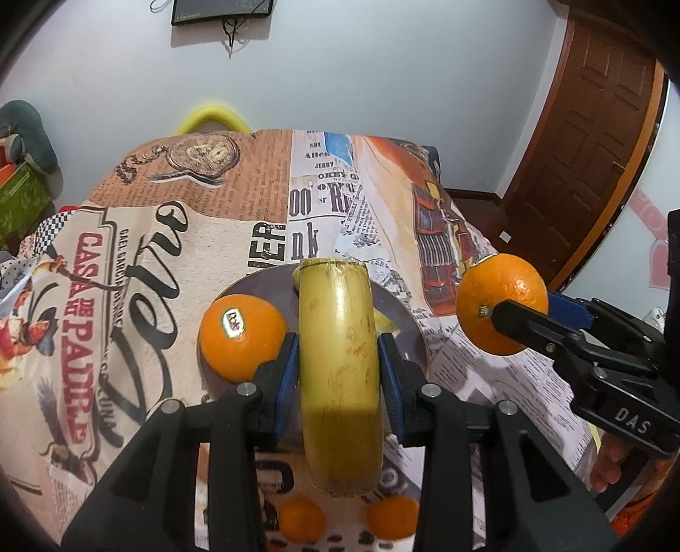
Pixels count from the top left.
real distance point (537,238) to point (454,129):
1034 millimeters.
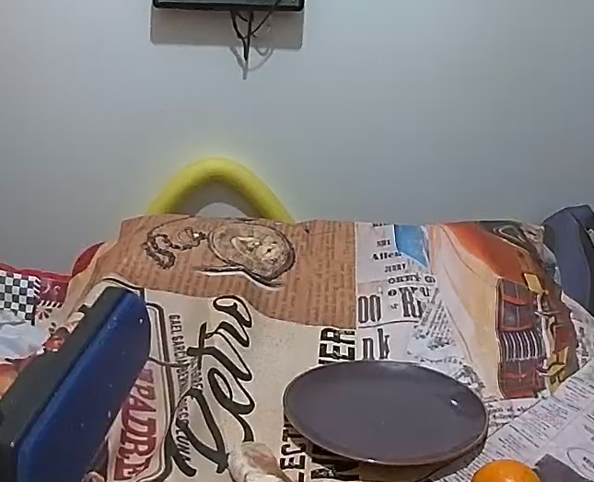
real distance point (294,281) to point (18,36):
1128 millimeters.
